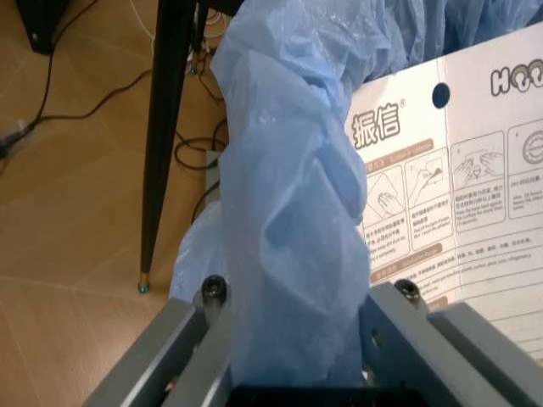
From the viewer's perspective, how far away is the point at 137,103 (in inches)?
42.84

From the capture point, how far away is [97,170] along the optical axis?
3.072ft

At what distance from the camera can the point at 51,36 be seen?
1.052 meters

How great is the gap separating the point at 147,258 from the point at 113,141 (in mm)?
468

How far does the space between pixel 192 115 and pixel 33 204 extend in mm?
577

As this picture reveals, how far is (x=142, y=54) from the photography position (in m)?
1.189

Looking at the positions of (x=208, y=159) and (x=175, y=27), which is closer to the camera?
(x=175, y=27)

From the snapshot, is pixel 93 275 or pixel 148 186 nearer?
pixel 148 186

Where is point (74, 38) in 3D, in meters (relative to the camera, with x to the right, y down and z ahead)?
(-0.797, -0.521, 1.108)

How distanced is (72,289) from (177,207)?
35.2cm

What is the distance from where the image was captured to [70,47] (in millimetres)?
1087

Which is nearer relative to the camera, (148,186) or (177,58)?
(177,58)

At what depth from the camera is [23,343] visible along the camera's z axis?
702 millimetres

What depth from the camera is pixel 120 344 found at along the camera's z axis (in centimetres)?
76.5

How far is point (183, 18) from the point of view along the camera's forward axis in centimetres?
35.7

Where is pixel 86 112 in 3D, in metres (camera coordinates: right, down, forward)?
(-0.675, -0.267, 1.001)

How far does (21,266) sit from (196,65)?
2.799 feet

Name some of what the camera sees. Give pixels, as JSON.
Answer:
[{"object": "blue bag", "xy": [293, 246]}]
